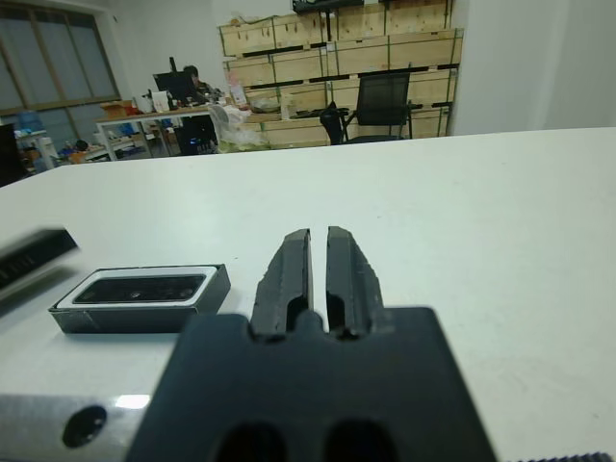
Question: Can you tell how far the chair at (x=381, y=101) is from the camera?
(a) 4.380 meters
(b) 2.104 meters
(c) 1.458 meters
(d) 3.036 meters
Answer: b

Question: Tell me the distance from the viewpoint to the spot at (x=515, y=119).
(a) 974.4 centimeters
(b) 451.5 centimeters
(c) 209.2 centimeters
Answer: c

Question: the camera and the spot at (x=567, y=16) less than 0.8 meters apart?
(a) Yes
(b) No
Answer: b

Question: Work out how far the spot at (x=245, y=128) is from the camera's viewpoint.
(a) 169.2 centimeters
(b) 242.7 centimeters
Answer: b

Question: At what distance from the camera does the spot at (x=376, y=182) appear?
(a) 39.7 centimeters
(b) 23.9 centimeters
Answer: a

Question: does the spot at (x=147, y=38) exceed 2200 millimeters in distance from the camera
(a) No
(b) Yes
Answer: b

